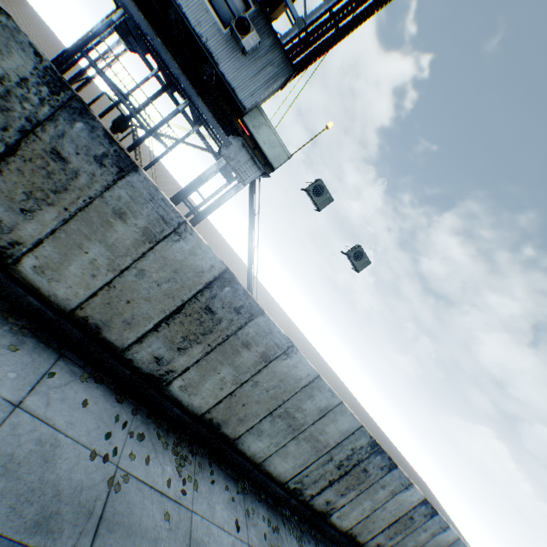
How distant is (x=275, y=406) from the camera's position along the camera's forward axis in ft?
22.9

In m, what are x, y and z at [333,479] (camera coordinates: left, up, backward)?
(-1.84, -6.30, -8.35)

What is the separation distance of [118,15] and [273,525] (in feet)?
54.8

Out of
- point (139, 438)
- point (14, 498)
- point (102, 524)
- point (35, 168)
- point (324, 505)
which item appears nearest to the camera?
point (14, 498)

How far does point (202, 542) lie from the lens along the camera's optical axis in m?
5.16

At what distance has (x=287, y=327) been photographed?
4084 cm

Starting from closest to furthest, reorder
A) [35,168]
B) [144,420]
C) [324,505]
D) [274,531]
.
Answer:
1. [35,168]
2. [144,420]
3. [274,531]
4. [324,505]

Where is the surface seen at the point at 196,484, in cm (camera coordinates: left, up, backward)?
(167, -454, -589)

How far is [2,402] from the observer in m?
3.89

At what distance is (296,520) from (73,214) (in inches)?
398

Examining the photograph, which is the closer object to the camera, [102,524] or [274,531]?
[102,524]

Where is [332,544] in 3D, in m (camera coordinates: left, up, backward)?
(-1.96, -9.04, -9.14)

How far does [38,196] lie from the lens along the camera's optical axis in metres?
4.55

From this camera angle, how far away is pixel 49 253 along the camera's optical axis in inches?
191

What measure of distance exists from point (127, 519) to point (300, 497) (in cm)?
585

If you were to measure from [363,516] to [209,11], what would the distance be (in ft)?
52.0

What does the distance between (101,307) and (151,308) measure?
0.91m

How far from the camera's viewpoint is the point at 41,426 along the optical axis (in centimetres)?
412

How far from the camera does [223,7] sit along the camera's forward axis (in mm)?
7156

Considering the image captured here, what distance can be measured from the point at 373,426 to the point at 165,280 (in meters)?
60.9

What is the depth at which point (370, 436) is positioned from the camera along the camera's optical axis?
26.5 feet

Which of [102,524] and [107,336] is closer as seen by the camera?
[102,524]
